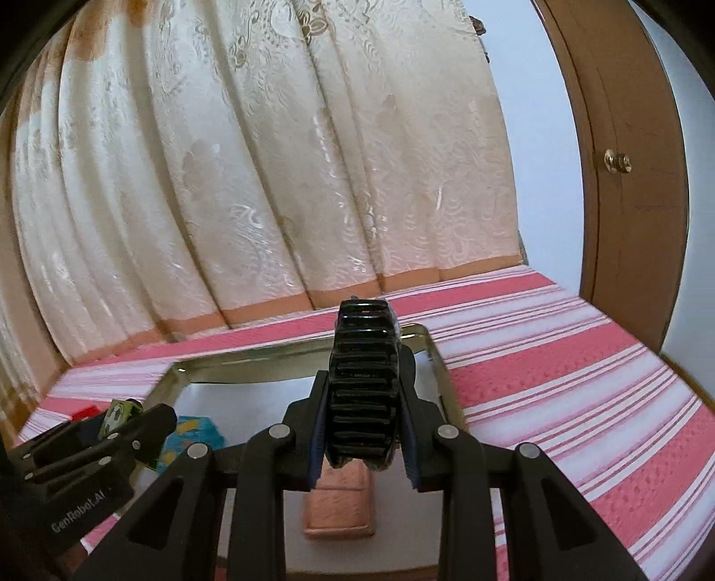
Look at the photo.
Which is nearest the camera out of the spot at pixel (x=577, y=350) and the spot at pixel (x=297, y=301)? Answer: I'd say the spot at pixel (x=577, y=350).
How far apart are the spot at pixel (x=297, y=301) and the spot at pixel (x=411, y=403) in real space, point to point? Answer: It's about 14.2 in.
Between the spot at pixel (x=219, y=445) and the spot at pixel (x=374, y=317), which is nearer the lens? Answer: The closer one is the spot at pixel (x=374, y=317).
